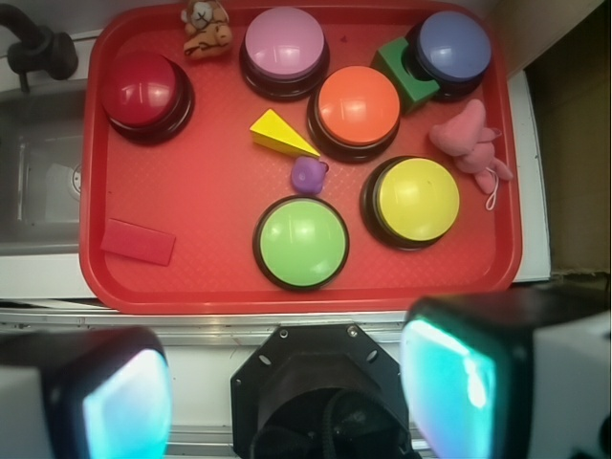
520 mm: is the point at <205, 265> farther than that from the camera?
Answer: no
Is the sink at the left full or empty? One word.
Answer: Empty
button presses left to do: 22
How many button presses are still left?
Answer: 22 presses left
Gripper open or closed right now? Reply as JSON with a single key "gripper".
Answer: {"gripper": "open"}
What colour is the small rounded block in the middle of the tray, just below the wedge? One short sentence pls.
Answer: The small rounded block is purple.
